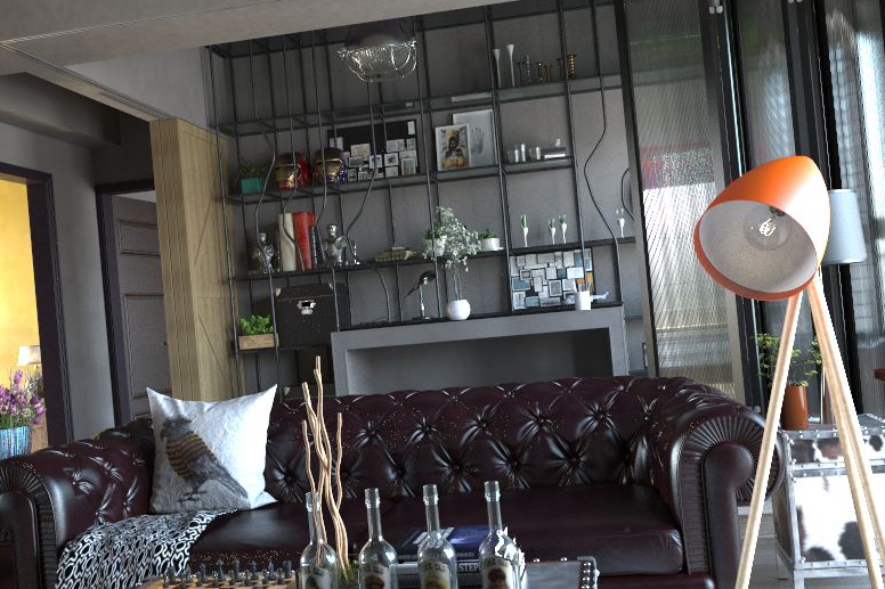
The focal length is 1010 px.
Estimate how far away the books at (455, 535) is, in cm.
244.9
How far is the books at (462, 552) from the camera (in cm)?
244.8
